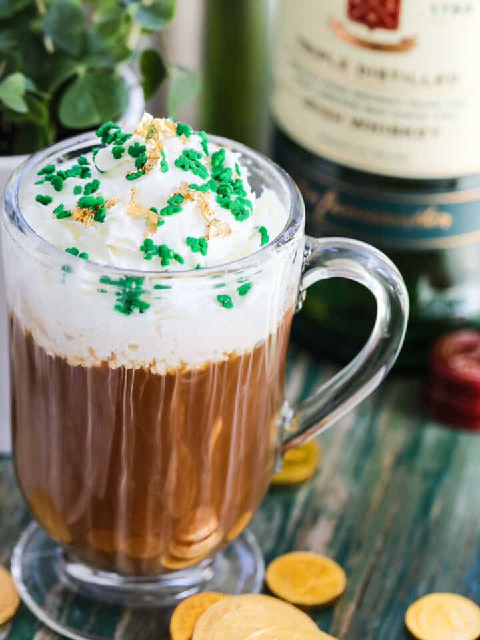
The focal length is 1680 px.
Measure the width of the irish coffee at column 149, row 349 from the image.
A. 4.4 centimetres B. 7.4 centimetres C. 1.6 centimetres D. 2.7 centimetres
B
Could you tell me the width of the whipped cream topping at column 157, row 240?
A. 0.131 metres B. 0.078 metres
B
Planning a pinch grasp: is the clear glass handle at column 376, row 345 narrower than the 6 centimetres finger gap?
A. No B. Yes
B
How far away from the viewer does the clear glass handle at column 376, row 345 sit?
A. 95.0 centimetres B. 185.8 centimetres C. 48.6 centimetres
C
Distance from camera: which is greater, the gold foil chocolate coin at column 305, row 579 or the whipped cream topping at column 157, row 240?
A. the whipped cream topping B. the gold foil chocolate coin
B
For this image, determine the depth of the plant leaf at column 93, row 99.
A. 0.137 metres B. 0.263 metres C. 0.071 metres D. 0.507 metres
D
